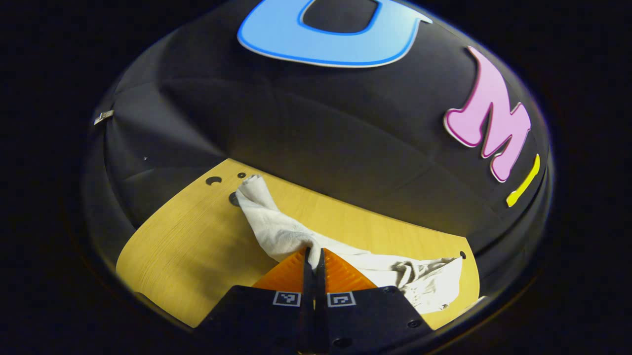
Operator: Point to any cloth. (Use absent if it's out of view.)
Robot: (296, 236)
Operator: Need depth of the point at (213, 214) from the camera. In centimeters, please. Leave out the unit.
Robot: 28.2
